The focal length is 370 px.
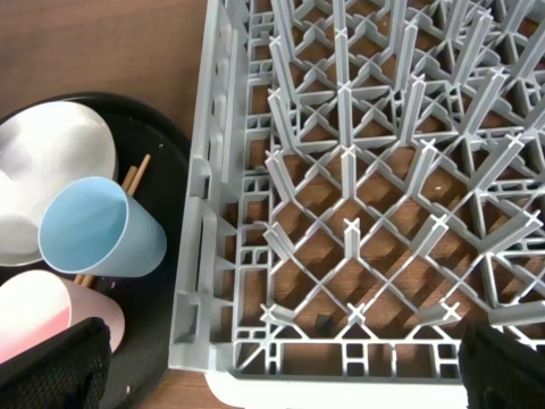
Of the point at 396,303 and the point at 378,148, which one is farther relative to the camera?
the point at 378,148

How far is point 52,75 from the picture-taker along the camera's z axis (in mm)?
474

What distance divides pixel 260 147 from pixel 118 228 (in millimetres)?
153

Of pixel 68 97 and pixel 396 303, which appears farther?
pixel 68 97

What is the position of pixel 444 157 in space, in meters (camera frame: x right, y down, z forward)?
(0.149, -0.041, 0.314)

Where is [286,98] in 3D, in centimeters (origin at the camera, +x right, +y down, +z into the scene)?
(1.4, -10.0, 34.7)

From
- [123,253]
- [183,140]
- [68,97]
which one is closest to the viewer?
[123,253]

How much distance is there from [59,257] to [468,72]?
14.83 inches

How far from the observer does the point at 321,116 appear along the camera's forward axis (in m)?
0.349

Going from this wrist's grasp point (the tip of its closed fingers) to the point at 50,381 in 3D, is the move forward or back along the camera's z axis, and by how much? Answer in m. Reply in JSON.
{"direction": "back", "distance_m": 0.021}

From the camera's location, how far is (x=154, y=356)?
32.0 centimetres

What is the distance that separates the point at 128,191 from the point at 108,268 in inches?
4.38

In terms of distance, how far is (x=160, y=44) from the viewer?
1.491ft

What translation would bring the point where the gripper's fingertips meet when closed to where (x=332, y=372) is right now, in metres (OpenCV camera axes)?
(0.044, 0.096, 0.191)

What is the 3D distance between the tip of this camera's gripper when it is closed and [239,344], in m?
0.214

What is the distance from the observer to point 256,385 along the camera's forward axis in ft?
0.874

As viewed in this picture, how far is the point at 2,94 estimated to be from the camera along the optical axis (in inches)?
18.89

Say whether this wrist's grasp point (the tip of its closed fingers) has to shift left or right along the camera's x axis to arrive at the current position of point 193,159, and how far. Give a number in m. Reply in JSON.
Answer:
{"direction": "left", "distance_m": 0.058}

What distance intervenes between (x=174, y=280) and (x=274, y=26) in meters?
0.288

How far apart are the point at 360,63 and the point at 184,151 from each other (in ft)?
0.653

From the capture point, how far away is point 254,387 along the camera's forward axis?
10.48 inches

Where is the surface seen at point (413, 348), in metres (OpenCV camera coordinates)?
(0.108, 0.109, 0.277)

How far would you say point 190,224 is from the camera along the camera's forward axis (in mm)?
250

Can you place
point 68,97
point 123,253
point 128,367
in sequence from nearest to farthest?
point 123,253 < point 128,367 < point 68,97

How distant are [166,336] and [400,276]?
0.679ft

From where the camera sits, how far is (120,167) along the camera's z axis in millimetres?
397

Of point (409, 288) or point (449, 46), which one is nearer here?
point (409, 288)
